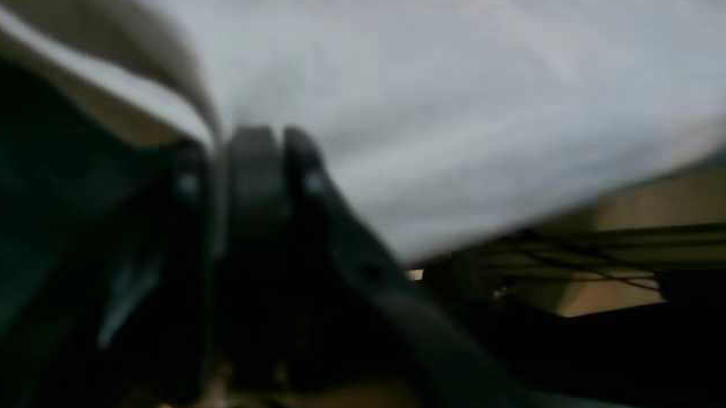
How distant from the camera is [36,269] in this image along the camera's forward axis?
183 millimetres

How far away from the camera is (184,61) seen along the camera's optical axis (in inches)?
5.05

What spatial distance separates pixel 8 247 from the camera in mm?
179

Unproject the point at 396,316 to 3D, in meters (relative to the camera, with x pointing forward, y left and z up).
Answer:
(0.075, -0.004, -0.013)

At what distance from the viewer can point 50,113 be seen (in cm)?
18.9

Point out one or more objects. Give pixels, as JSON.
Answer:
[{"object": "T-shirt", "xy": [414, 8]}]

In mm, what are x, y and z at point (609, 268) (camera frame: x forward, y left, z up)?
(1070, -379, -104)

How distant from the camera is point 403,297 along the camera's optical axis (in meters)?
0.08

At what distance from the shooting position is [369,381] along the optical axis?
7.6 cm

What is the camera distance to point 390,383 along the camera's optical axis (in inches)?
2.81

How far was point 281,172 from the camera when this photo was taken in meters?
0.10
